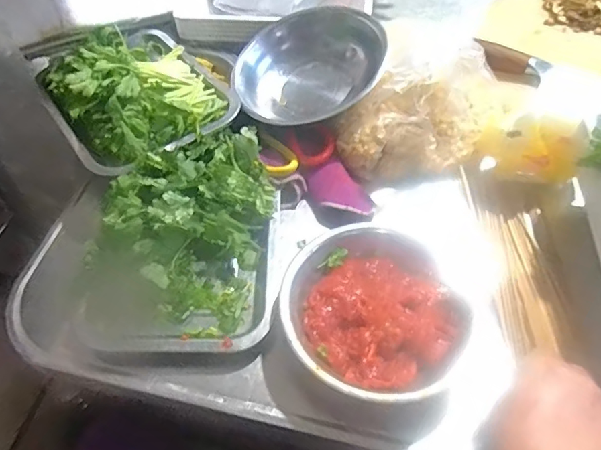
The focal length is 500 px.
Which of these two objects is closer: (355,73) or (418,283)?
(418,283)

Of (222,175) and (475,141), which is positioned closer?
(222,175)

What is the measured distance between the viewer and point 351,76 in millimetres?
606

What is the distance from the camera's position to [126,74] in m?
0.536

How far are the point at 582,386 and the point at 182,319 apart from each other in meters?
0.320

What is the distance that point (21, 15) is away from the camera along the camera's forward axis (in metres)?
0.531

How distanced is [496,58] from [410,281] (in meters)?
0.331

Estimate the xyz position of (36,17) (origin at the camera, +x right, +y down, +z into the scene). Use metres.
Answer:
(-0.306, -0.241, 0.552)

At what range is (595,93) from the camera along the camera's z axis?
59.6cm

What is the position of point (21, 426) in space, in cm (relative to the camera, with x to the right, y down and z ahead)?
(-43.3, 31.3, 75.9)

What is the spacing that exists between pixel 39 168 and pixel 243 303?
0.415m

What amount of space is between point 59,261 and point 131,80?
21.2 centimetres

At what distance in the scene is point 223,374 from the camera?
44.1 centimetres

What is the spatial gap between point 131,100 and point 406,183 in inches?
12.69

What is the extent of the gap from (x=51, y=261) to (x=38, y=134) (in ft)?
0.774

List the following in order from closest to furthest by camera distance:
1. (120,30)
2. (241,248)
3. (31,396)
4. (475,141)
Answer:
(241,248)
(475,141)
(120,30)
(31,396)

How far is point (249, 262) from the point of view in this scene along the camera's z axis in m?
0.507

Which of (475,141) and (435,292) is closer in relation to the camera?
(435,292)

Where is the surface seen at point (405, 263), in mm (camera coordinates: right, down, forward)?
(100, 37, 485)

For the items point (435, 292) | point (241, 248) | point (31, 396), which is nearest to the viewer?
point (435, 292)

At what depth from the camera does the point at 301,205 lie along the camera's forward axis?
1.816ft

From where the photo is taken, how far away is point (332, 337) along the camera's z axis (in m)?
0.430

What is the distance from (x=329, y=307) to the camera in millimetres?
440
